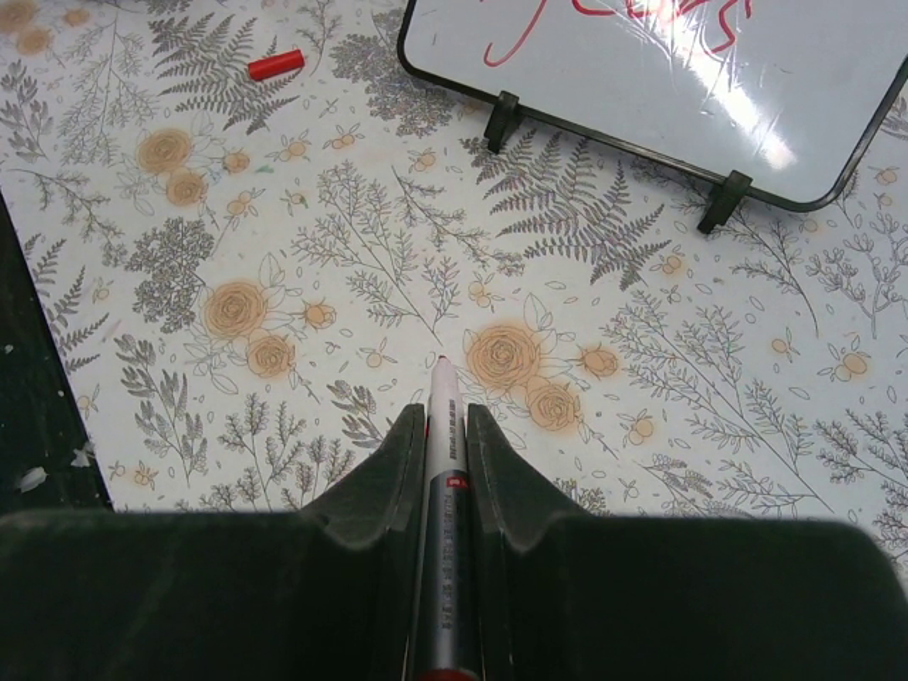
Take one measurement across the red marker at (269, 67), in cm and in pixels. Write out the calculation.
True size ≈ 4.0 cm
Edges: (250, 73), (302, 57)
Size in the image = sqrt((302 - 250)^2 + (73 - 57)^2) = 54 px
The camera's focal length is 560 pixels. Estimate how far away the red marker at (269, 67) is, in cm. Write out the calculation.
Distance from the camera = focal length * true size / size in the image = 560 * 4.0 / 54 = 41.5 cm
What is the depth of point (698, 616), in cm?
3.0
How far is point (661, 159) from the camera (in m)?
0.346
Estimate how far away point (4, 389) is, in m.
0.342
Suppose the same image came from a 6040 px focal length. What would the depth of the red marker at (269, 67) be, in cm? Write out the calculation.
Distance from the camera = focal length * true size / size in the image = 6040 * 4.0 / 54 = 447.4 cm
